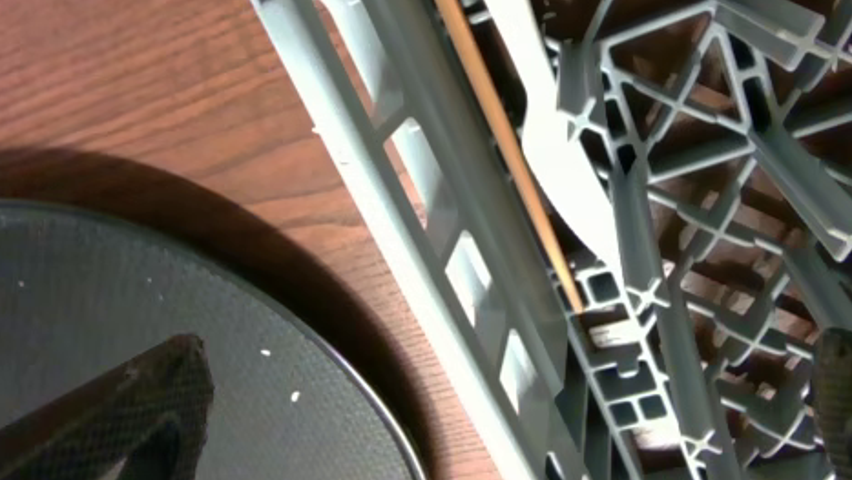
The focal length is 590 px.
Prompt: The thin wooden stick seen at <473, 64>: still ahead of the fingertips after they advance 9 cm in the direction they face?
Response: yes

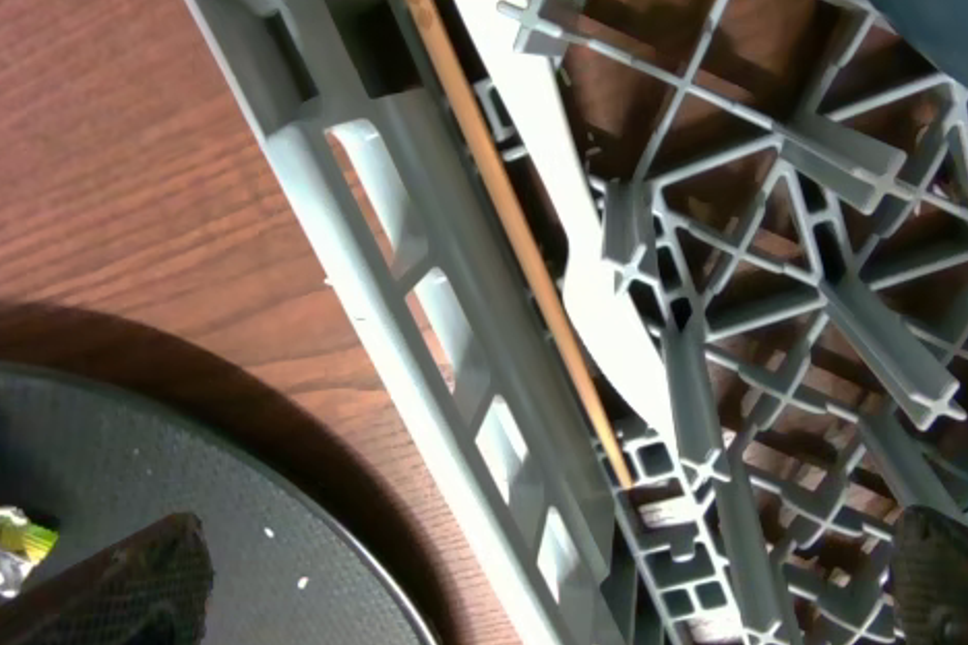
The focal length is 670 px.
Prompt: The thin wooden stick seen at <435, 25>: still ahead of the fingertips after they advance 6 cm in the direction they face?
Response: yes

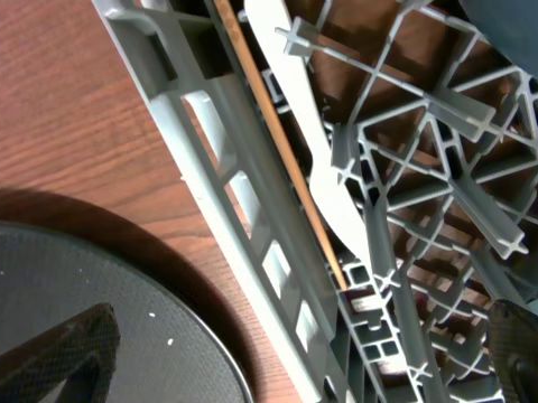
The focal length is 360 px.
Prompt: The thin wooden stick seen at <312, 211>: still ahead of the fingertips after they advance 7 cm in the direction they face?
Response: yes

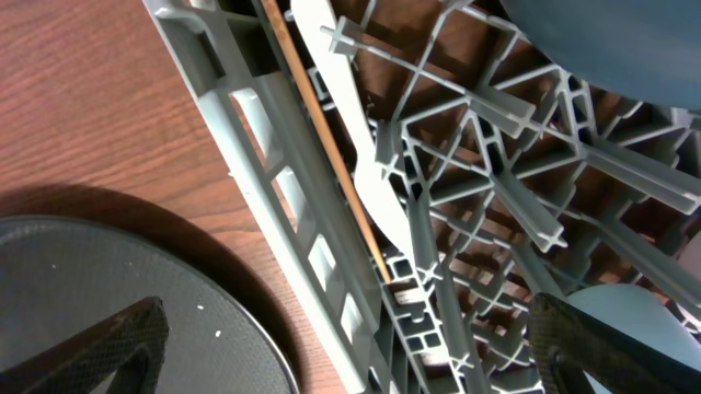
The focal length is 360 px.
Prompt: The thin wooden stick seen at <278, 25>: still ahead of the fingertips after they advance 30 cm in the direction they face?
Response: no

